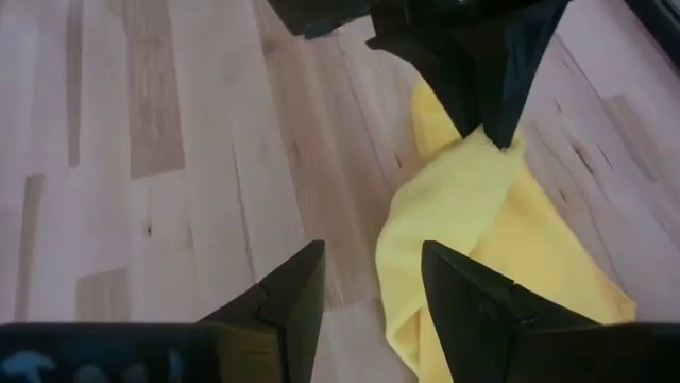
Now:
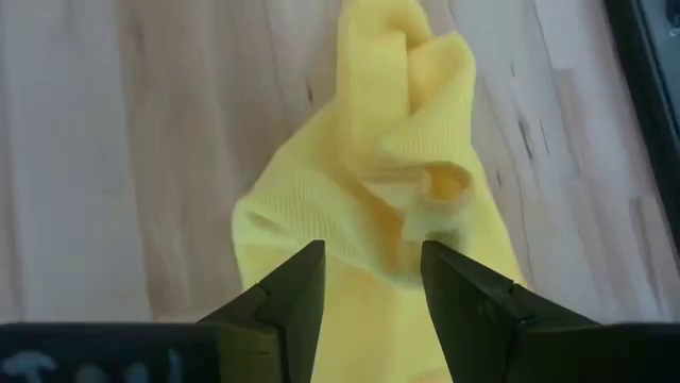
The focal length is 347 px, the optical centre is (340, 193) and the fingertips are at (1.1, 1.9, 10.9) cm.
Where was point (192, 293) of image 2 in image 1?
[344, 296]
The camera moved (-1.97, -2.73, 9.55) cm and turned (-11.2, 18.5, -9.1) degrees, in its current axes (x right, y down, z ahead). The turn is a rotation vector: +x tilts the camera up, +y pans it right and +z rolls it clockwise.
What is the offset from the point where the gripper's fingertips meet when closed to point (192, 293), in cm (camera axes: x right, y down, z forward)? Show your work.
Same point in image 1: (344, 296)
Lens distortion: small
With the camera's turn undone = (344, 296) rotated by (11.2, -18.5, 9.1) degrees = (219, 219)
Parallax in y = 219 − 293 = -74 px
Pixels from centre = 219 − 193 = 26 px
Depth = (focal length × move down − pixels from centre × move ahead) ÷ parallax = (347 × (-2.73) − 26 × 9.55) ÷ (-74) = (-947.31 − 248.3) ÷ (-74) = -1195.61 ÷ (-74) = 16.2 cm
Right of the camera = (x − centre x) × depth ÷ focal length = (192 − 340) × 16.2 ÷ 347 = -6.9 cm
Down from the camera = (y − centre y) × depth ÷ focal length = (293 − 193) × 16.2 ÷ 347 = 4.7 cm
From the fingertips = (right, down, depth) − fingertips = (-6.9, 4.7, 16.2) − (1.1, 1.9, 10.9) = (-8.0, 2.8, 5.3) cm
If I closed now, would that point be between the fingertips? no
